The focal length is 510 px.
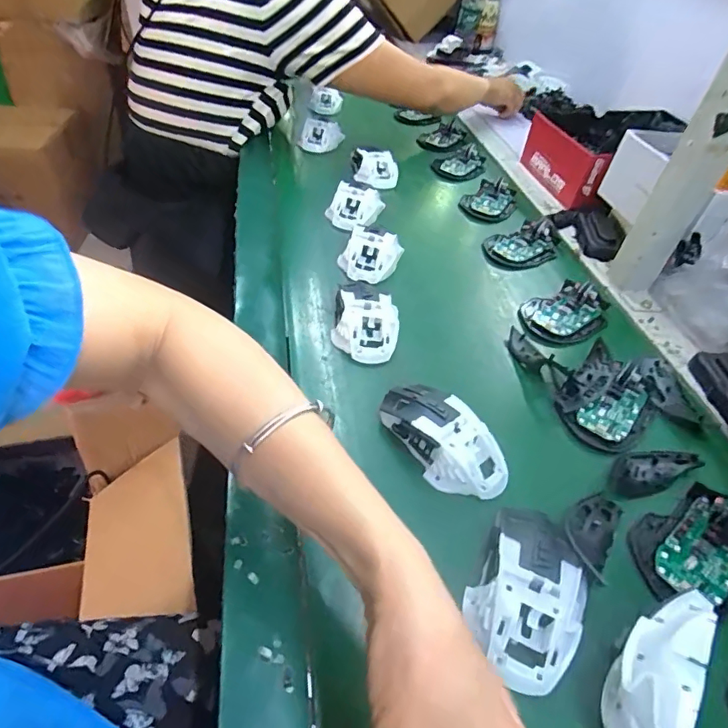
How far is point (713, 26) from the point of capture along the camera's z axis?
39.96 inches

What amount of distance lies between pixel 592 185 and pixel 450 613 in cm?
70.5

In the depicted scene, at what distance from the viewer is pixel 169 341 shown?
28.8 cm

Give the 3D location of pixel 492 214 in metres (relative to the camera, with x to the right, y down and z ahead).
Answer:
(0.187, -0.222, 0.757)

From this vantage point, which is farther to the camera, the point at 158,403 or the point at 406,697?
the point at 158,403

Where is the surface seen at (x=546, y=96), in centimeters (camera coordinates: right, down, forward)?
(40.6, -60.6, 115.9)

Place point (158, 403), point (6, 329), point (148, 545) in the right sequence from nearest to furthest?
point (6, 329), point (158, 403), point (148, 545)

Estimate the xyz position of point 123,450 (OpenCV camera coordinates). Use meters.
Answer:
(-0.335, 0.120, 0.680)

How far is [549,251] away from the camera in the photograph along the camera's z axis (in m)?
0.696

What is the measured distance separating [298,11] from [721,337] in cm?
69.1

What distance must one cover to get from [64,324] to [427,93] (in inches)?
31.17

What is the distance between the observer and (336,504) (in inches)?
10.04

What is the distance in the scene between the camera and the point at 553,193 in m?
0.818

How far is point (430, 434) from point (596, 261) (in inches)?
17.05

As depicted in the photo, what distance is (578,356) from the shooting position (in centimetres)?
56.3

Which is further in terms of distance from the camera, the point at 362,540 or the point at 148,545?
the point at 148,545

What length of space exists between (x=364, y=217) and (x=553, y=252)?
0.848 feet

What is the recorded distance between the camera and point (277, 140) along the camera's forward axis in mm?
883

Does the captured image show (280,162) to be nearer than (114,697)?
No

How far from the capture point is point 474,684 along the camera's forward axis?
22.7 cm

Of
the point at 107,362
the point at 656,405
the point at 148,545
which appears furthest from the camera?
the point at 148,545

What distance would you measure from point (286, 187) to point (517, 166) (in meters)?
0.418

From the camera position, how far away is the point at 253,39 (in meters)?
0.724
